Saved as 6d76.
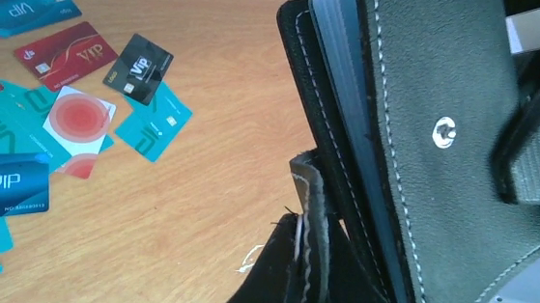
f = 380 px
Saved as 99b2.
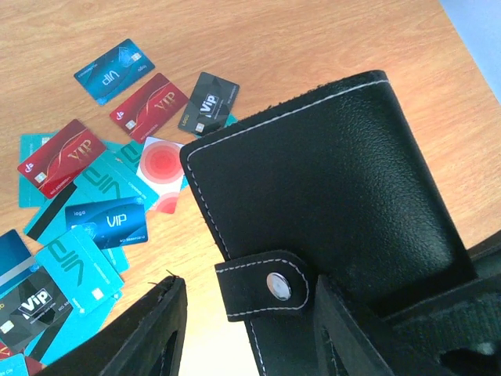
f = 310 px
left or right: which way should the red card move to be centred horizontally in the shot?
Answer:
Right.
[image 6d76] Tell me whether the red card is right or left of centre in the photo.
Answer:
Left.
